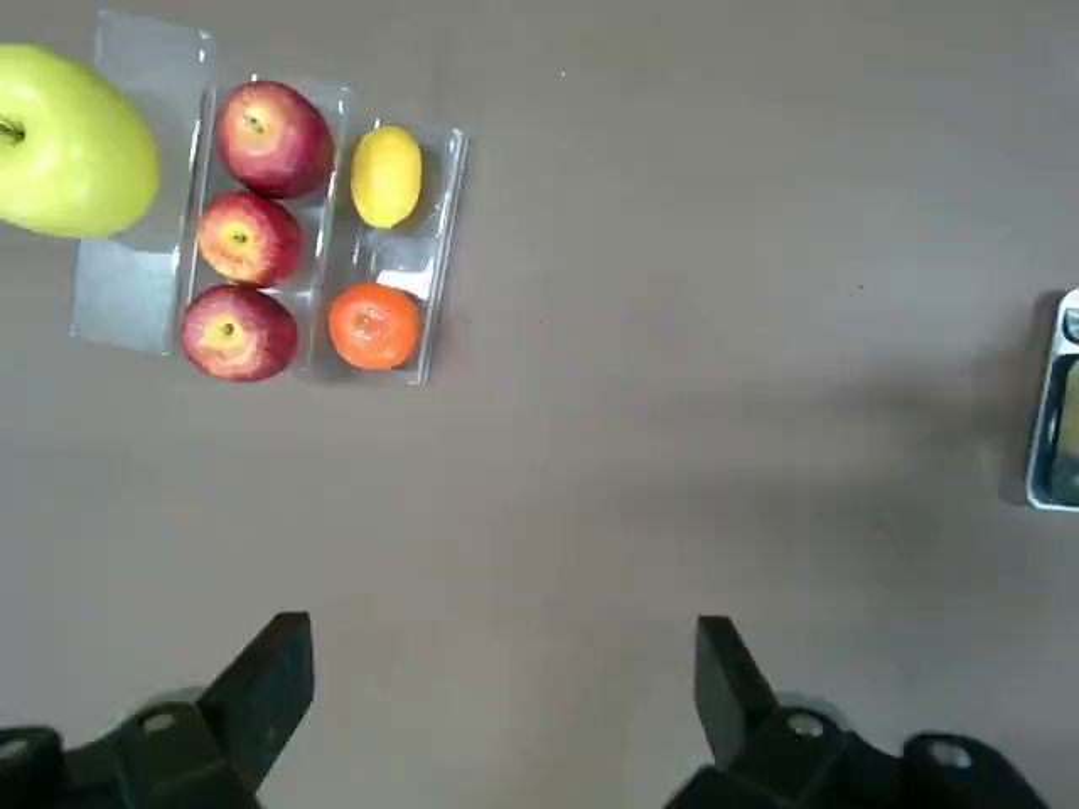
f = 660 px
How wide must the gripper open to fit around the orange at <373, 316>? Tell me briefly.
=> A gripper closing on the orange at <373, 316> needs an opening of about 74 millimetres.
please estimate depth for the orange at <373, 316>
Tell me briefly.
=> In this image, the depth of the orange at <373, 316> is roughly 544 millimetres.
